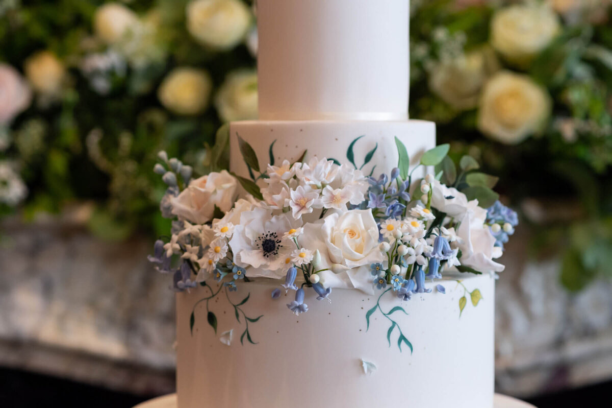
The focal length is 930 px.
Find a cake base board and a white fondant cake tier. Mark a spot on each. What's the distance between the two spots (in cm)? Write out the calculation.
Cake base board: at (171, 403), depth ≈ 81.1 cm
White fondant cake tier: at (332, 142), depth ≈ 70.2 cm
Offset across the image ≈ 26.1 cm
Depth offset = 81.1 - 70.2 = 10.9 cm
Total distance = √(offset across the image² + depth offset²) = √(26.1² + 10.9²) = 28.3 cm
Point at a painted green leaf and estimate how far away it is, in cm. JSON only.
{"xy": [403, 159], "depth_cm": 69.6}
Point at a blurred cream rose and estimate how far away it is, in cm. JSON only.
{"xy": [513, 108], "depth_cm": 102.6}
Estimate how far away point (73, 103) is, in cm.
121.9
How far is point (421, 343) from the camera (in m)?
0.68
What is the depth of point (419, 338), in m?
0.68
